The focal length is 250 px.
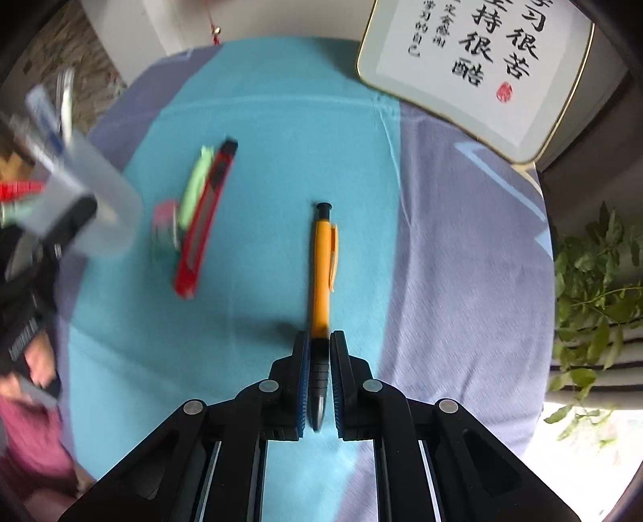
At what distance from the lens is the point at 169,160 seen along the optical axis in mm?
170

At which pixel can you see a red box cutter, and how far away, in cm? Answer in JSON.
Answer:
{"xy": [207, 217], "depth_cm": 14.9}

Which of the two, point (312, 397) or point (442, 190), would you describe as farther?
point (442, 190)

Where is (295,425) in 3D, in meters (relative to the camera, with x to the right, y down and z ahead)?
(-0.007, 0.046, 0.064)

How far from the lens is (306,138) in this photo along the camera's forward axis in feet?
0.55

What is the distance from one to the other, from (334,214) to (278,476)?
168mm

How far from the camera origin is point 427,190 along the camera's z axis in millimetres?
155

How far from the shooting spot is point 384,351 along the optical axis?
0.13 metres

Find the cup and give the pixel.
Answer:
(105,209)

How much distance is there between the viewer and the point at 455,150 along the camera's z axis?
164 millimetres

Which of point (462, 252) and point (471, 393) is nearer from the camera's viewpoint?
point (471, 393)

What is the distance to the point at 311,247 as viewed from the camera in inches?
5.78

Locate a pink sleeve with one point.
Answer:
[31, 441]

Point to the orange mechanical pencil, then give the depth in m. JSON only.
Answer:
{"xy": [321, 276], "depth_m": 0.137}

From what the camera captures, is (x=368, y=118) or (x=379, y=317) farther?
(x=368, y=118)

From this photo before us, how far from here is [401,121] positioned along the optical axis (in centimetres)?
17.1

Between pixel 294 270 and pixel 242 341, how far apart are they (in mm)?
52

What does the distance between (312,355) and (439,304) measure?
3.16 inches

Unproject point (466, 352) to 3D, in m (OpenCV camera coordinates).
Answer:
(0.090, 0.048, 0.128)

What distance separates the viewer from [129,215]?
0.462 feet

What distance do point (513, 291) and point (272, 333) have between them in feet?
0.54
